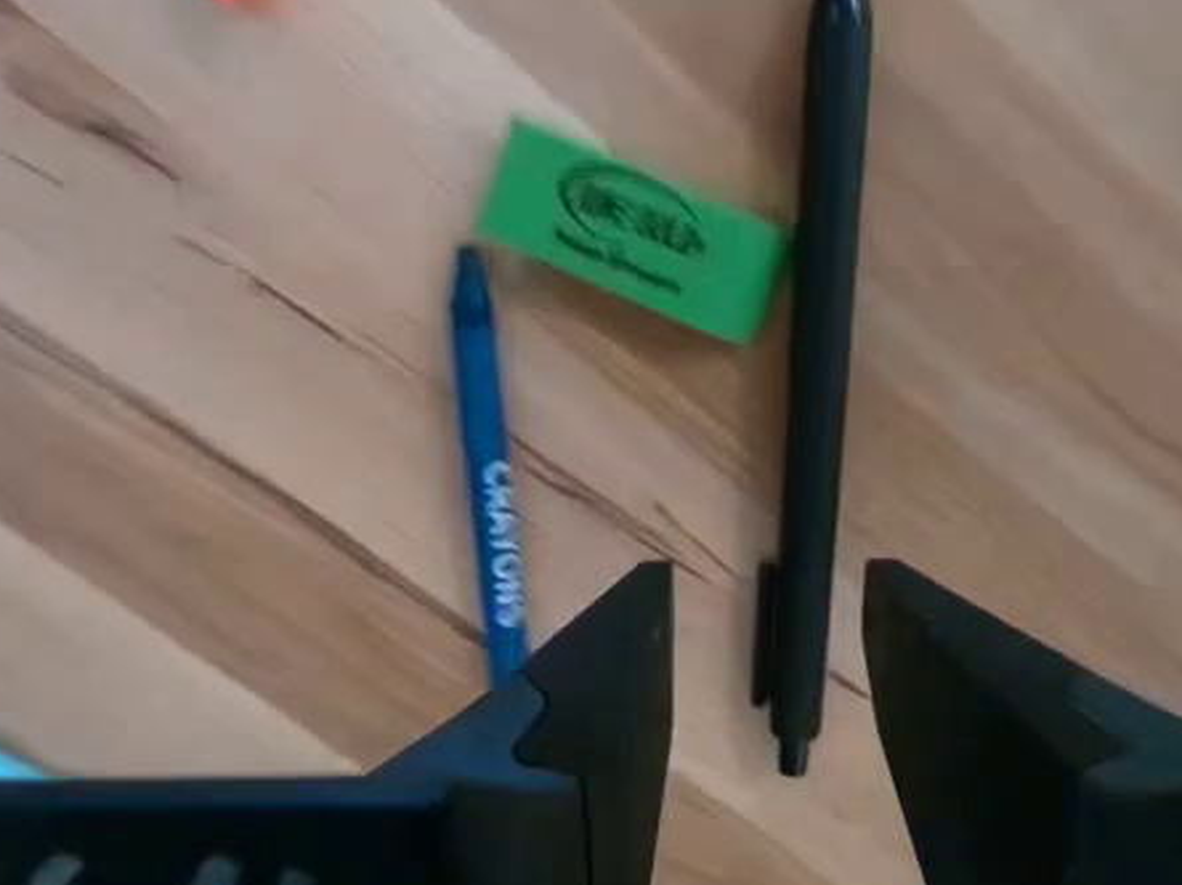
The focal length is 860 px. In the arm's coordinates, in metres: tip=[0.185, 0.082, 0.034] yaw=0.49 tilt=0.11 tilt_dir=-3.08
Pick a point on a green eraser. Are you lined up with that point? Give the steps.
Green eraser: at (630, 229)
Going straight down, the gripper lands at: (782, 474)
Error right in the image ≈ -0.026 m
Error up in the image ≈ 0.042 m
Image right, in the arm's axes = (cos(yaw), sin(yaw)) = (cos(0.49), sin(0.49)) = (0.882, 0.471)
Image up, in the arm's axes = (-sin(yaw), cos(yaw)) = (-0.471, 0.882)
Move = error right × image right + error up × image up = -0.026 × (0.882, 0.471) + 0.042 × (-0.471, 0.882) = (-0.043, 0.025) m
Target = tip + move = (0.185, 0.082) + (-0.043, 0.025) = (0.142, 0.107) m
Length of the move = √((-0.043)² + 0.025²) = 0.050 m
Lined up (within 0.02 m)? 0.050 ≥ 0.02, so no
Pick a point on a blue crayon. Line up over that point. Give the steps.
Blue crayon: at (490, 487)
Going straight down, the gripper lands at: (782, 474)
Error right in the image ≈ -0.053 m
Error up in the image ≈ -0.004 m
Image right, in the arm's axes = (cos(yaw), sin(yaw)) = (cos(0.49), sin(0.49)) = (0.882, 0.471)
Image up, in the arm's axes = (-sin(yaw), cos(yaw)) = (-0.471, 0.882)
Move = error right × image right + error up × image up = -0.053 × (0.882, 0.471) + (-0.004) × (-0.471, 0.882) = (-0.045, -0.028) m
Target = tip + move = (0.185, 0.082) + (-0.045, -0.028) = (0.140, 0.054) m
Length of the move = √((-0.045)² + (-0.028)²) = 0.053 m
Lined up before moving (within 0.02 m)? 0.053 ≥ 0.02, so no
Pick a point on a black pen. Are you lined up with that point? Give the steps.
Black pen: at (816, 338)
Going straight down, the gripper lands at: (782, 474)
Error right in the image ≈ 0.005 m
Error up in the image ≈ 0.024 m
Image right, in the arm's axes = (cos(yaw), sin(yaw)) = (cos(0.49), sin(0.49)) = (0.882, 0.471)
Image up, in the arm's axes = (-sin(yaw), cos(yaw)) = (-0.471, 0.882)
Move = error right × image right + error up × image up = 0.005 × (0.882, 0.471) + 0.024 × (-0.471, 0.882) = (-0.007, 0.024) m
Target = tip + move = (0.185, 0.082) + (-0.007, 0.024) = (0.178, 0.106) m
Length of the move = √((-0.007)² + 0.024²) = 0.025 m
Lined up (within 0.02 m)? 0.025 ≥ 0.02, so no
